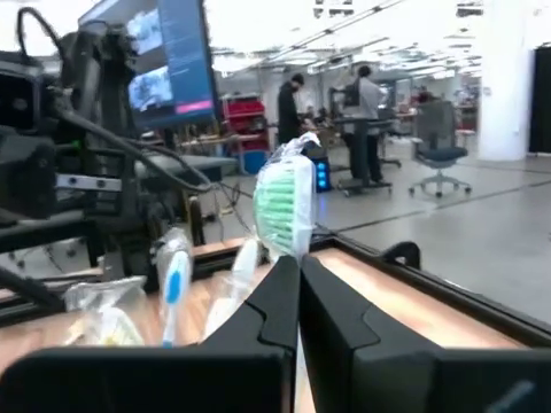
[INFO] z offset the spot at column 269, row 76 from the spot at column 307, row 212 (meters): 5.63
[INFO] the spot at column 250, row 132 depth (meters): 5.85
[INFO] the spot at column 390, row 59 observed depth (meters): 5.69
